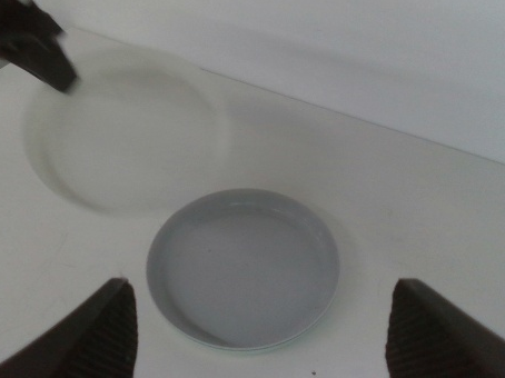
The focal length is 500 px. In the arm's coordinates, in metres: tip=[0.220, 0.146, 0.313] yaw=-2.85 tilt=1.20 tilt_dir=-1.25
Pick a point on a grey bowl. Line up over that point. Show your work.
Grey bowl: at (244, 268)
Where the gripper would land: below the image
Error right in the image ≈ -0.022 m
Error up in the image ≈ 0.252 m
Image right, in the arm's axes = (cos(yaw), sin(yaw)) = (cos(-2.85), sin(-2.85)) = (-0.958, -0.287)
Image up, in the arm's axes = (-sin(yaw), cos(yaw)) = (0.287, -0.958)
Move = error right · image right + error up · image up = -0.022 · (-0.958, -0.287) + 0.252 · (0.287, -0.958) = (0.093, -0.235) m
New position = tip + move = (0.220, 0.146) + (0.093, -0.235) = (0.313, -0.089) m
Length of the move = √(0.093² + (-0.235)²) = 0.253 m
Lined up before moving (within 0.02 m)? 0.253 ≥ 0.02, so no
